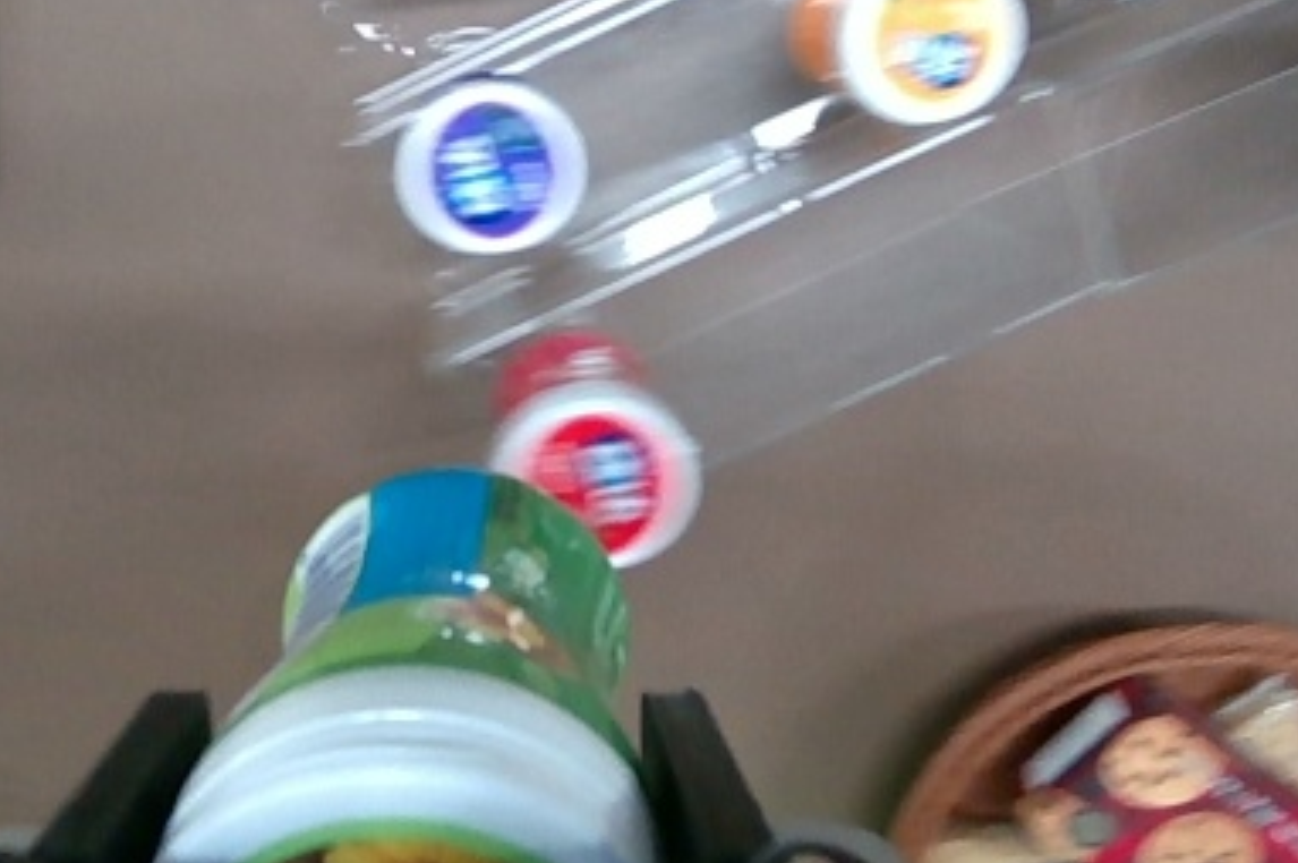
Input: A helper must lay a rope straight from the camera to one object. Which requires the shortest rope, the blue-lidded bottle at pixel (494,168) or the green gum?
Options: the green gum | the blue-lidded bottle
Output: the green gum
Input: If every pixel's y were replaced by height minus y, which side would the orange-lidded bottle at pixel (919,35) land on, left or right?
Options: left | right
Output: right
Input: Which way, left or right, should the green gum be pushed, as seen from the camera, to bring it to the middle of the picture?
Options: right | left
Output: right
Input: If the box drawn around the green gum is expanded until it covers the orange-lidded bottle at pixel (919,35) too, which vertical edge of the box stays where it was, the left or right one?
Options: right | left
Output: left
